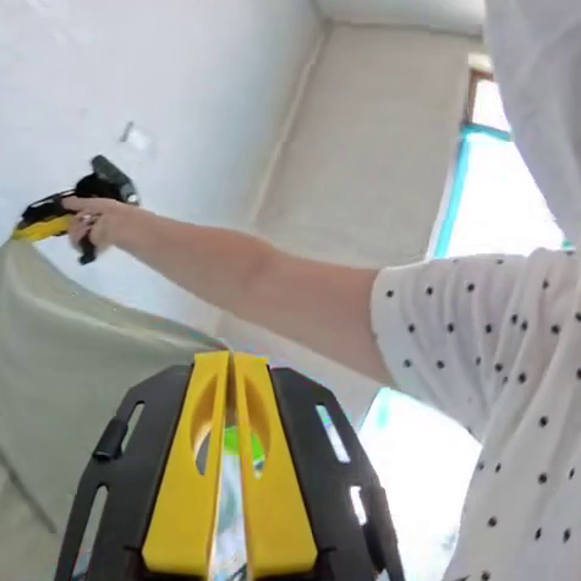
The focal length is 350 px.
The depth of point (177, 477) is 2.7 inches.
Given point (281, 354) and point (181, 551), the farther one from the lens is point (281, 354).
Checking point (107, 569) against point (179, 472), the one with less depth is point (107, 569).
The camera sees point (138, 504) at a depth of 2.3 inches.
